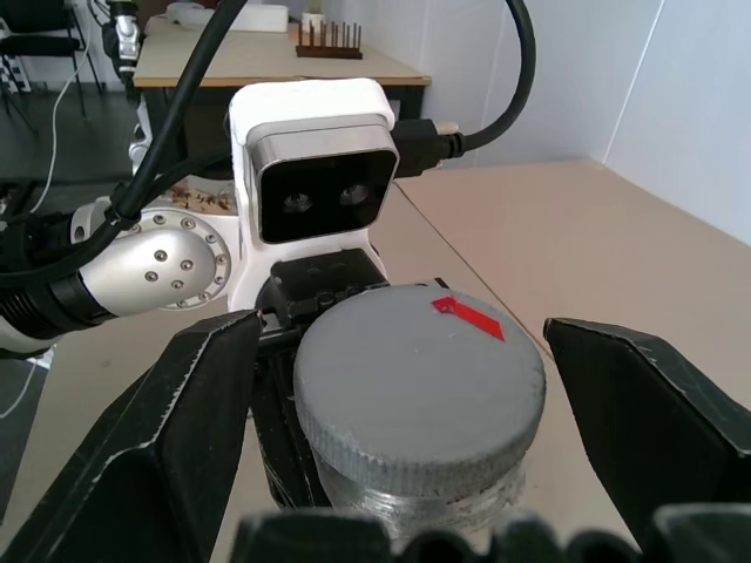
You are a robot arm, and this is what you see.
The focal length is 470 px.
1. I'm curious how wide the lid located at 419,399 is.
Looks like 4.8 cm.
2. i need the depth for the lid located at 419,399
8.4 cm, roughly.
